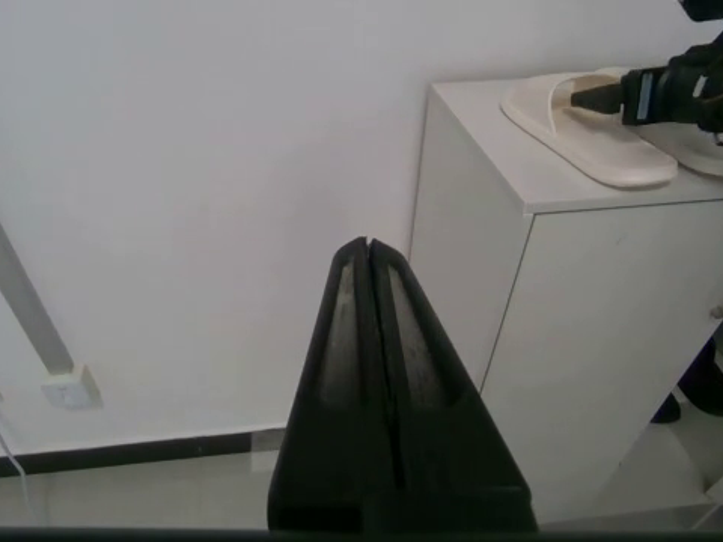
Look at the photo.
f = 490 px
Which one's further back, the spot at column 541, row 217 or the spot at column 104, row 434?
the spot at column 104, row 434
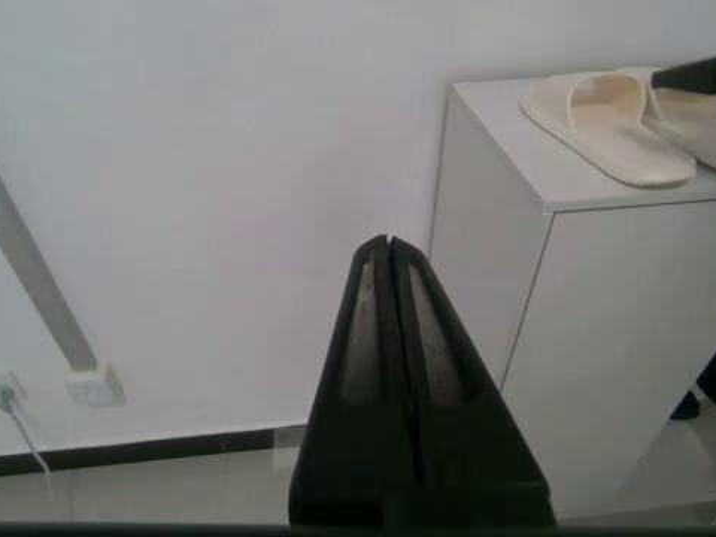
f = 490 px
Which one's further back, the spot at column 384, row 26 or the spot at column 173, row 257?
the spot at column 173, row 257
